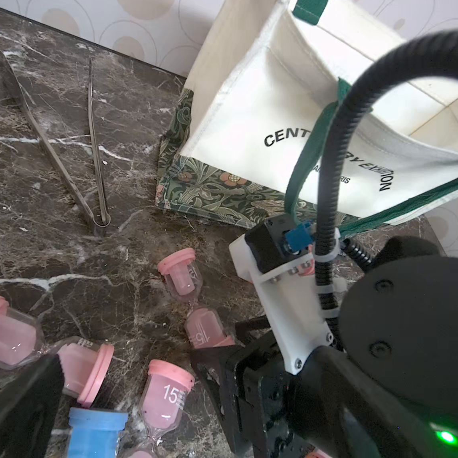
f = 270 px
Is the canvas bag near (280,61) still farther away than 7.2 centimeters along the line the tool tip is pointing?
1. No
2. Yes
2
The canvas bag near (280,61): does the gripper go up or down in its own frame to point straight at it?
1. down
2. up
2
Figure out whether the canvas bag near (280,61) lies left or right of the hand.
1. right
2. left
1
